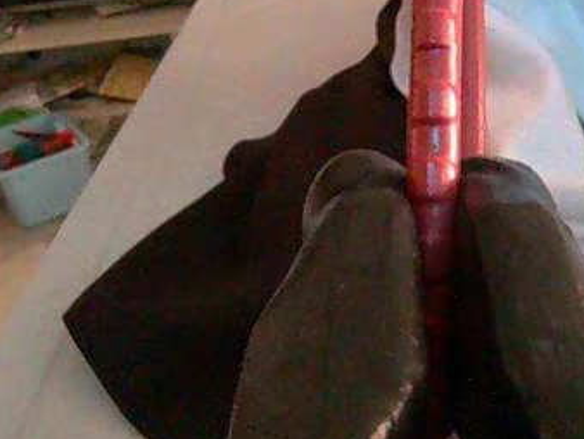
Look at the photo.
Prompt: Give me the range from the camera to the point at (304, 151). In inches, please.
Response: about 12 in

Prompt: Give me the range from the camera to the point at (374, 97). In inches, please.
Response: about 12 in

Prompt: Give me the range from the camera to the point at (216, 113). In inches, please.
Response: about 17 in

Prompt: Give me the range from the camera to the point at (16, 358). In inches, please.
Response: about 11 in

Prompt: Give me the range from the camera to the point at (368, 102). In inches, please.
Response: about 12 in

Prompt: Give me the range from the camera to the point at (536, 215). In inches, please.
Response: about 3 in

